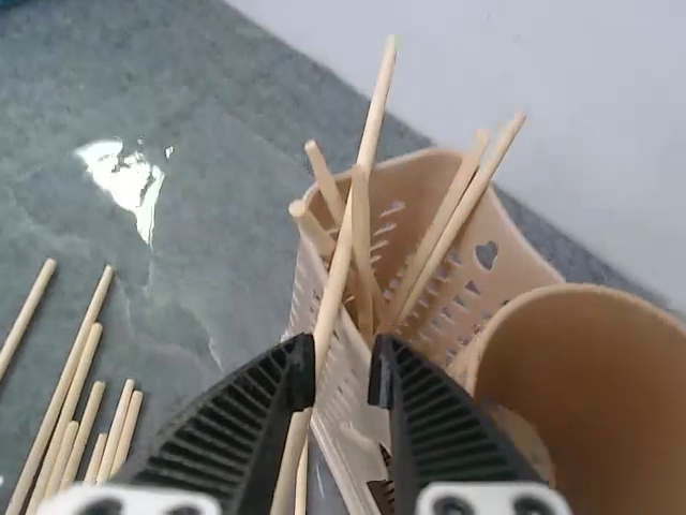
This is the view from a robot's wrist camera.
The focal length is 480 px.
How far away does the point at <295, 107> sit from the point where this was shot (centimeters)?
Its depth is about 39.6 centimeters.
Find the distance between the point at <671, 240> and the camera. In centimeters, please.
It's roughly 34.6 centimeters from the lens.
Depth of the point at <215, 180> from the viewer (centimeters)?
About 34.7 centimeters from the camera.
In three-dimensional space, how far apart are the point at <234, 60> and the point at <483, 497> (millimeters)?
The distance is about 408 millimeters.
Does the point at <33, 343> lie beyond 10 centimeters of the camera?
Yes.
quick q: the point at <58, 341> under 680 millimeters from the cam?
Yes.
